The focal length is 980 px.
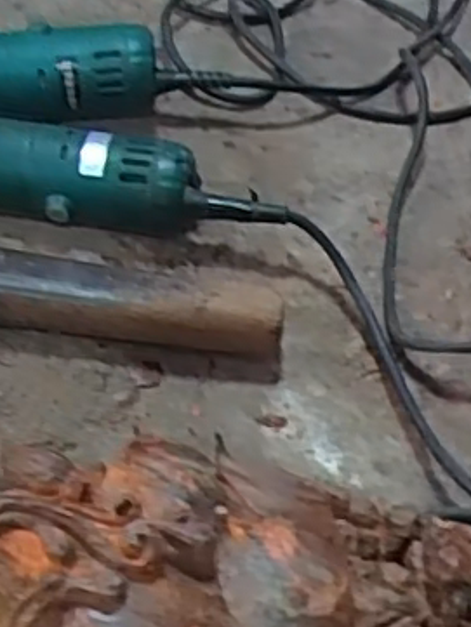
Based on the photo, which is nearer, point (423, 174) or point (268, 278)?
point (268, 278)

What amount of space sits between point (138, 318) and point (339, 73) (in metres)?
0.304

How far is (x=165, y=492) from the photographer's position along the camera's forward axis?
25.9 centimetres

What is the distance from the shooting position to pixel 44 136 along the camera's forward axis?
545 mm

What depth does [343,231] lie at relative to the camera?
0.604 m

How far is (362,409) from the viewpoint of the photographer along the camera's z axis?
1.704 ft

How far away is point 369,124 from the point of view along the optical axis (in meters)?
0.674

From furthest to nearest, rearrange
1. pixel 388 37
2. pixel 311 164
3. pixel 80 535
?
pixel 388 37
pixel 311 164
pixel 80 535

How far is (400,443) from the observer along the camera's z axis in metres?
0.505

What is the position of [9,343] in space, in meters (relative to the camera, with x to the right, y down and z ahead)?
(-0.119, 0.016, 0.511)

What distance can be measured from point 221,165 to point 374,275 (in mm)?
127

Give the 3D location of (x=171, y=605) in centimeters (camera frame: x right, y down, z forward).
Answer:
(-1.5, 6.8, 22.4)

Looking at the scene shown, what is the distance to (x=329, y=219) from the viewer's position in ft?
1.999

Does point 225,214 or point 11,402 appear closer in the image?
point 11,402

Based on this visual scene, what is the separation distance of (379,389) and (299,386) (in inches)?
1.73

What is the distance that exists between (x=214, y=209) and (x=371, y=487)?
17.6 centimetres

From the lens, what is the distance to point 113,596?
21.7cm

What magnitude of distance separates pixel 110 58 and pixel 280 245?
0.155 meters

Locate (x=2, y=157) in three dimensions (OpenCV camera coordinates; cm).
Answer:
(-13.0, -8.7, 54.4)

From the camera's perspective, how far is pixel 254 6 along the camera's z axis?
2.458 feet

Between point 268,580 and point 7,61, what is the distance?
445mm

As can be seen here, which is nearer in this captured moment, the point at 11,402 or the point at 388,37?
the point at 11,402

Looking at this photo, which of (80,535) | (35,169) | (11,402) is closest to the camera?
(80,535)
